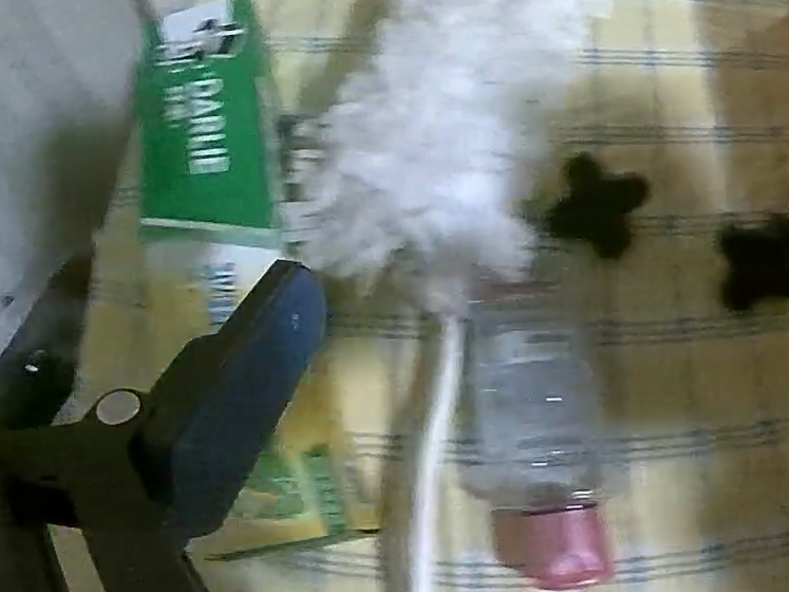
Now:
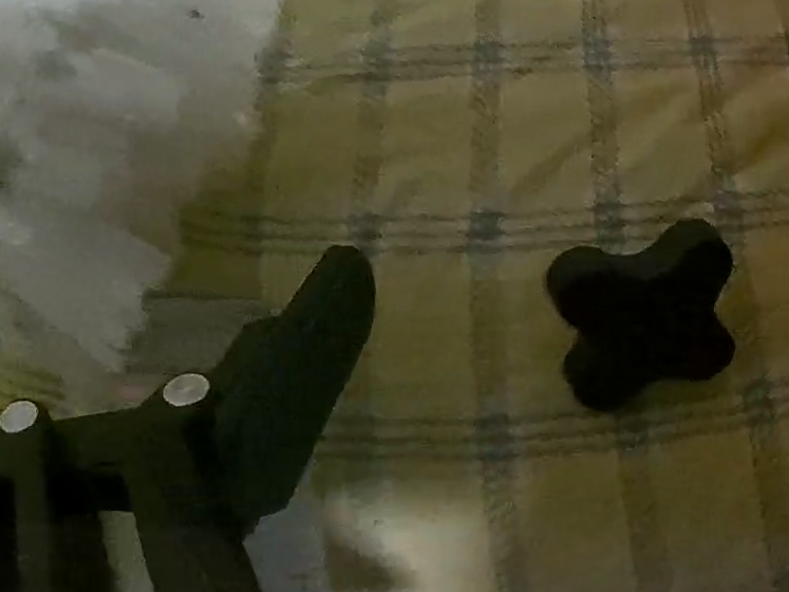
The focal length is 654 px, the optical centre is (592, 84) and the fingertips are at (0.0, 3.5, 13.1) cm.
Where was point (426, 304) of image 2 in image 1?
[645, 261]
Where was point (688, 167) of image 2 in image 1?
[769, 194]
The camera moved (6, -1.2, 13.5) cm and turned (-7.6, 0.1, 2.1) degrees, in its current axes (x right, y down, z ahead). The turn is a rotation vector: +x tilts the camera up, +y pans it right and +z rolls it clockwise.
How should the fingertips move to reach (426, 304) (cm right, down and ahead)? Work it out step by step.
In image 1: (645, 261)
Lens distortion: too large to triangulate
Estimated depth: about 13.6 cm
Right of the camera: about -3.7 cm
Down from the camera: about 4.9 cm
From the fingertips = (right, down, depth) - fingertips = (-3.7, 4.9, 13.6) - (0.0, 3.5, 13.1) = (-3.7, 1.4, 0.5) cm
Is that point where the fingertips would close? maybe
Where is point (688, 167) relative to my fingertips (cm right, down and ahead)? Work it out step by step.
In image 1: (769, 194)
Lens distortion: too large to triangulate
Estimated depth: about 16.0 cm
Right of the camera = (x - centre x) * depth / focal length = (688 - 592) * 16.0 / 654 = 2.3 cm
Down from the camera = (y - centre y) * depth / focal length = (167 - 84) * 16.0 / 654 = 2.0 cm
From the fingertips = (right, down, depth) - fingertips = (2.3, 2.0, 16.0) - (0.0, 3.5, 13.1) = (2.3, -1.5, 2.9) cm
Is that point where the fingertips would close? no
